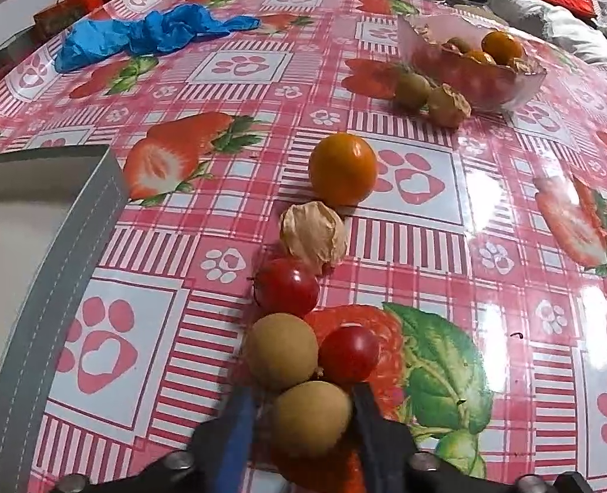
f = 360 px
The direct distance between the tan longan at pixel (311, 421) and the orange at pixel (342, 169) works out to 106 millimeters.
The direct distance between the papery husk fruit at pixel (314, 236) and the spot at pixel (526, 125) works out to 226 millimeters.
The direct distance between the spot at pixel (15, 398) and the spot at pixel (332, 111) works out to 237 millimeters.
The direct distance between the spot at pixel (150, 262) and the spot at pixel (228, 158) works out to 77 millimeters.
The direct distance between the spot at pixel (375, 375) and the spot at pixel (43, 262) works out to 138 millimeters.
